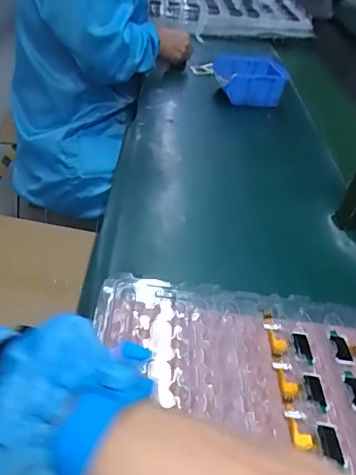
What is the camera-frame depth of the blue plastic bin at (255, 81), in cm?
97.9
